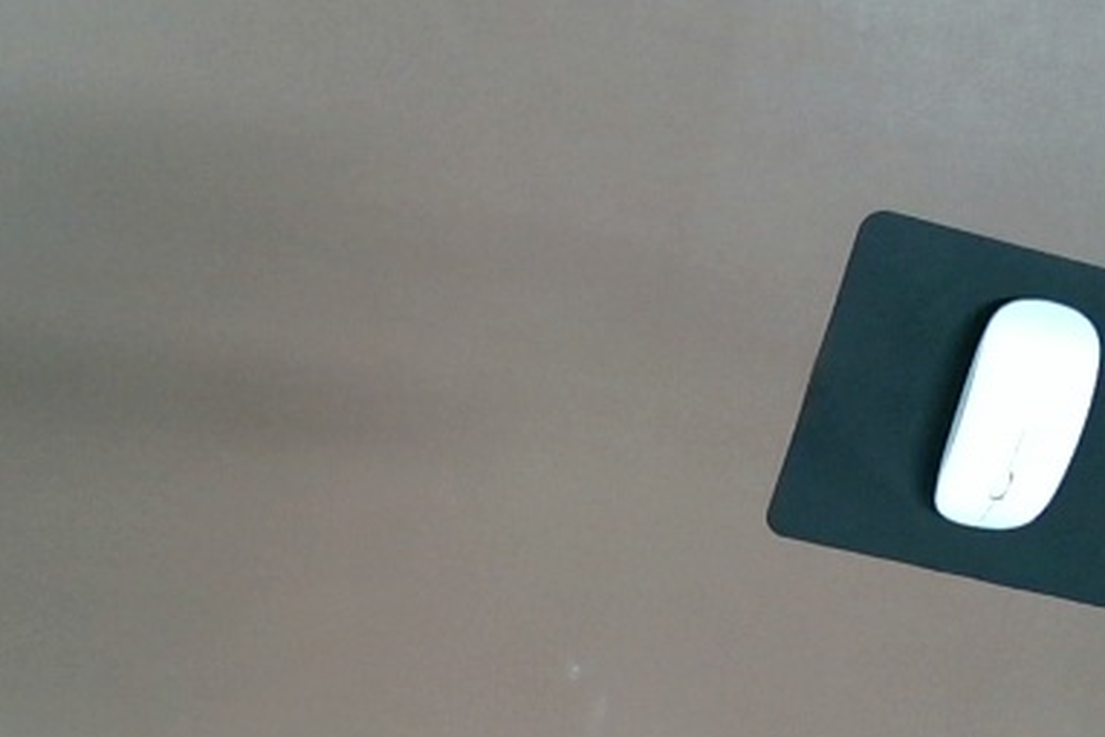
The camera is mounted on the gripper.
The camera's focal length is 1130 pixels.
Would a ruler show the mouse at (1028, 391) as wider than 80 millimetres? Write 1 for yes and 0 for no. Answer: 0
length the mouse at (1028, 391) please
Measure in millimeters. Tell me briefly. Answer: Maybe 110 millimetres.
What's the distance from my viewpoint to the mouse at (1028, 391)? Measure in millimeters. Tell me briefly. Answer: It's roughly 510 millimetres from the lens.
